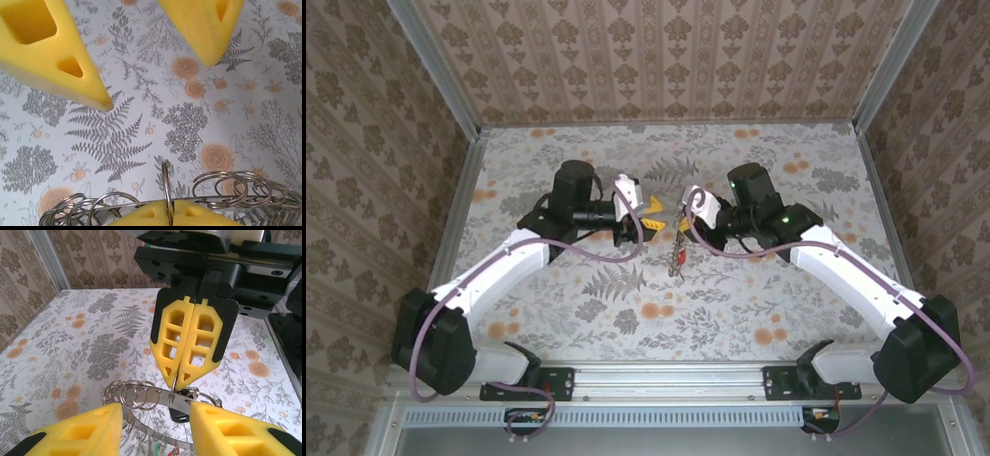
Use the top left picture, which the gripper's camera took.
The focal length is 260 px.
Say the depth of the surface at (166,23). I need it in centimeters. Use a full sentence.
The distance between the lens and the surface at (166,23) is 43.3 cm.
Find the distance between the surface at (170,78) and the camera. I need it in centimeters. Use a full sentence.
Along the camera's viewing axis, the surface at (170,78) is 37.9 cm out.
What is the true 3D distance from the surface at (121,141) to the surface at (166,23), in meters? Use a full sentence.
The surface at (166,23) lies at a distance from the surface at (121,141) of about 0.220 m.
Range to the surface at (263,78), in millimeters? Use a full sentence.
The z-distance from the camera to the surface at (263,78) is 377 mm.
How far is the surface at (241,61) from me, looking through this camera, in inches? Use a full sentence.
The surface at (241,61) has a depth from the camera of 15.5 in.
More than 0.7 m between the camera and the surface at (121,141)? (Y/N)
N.
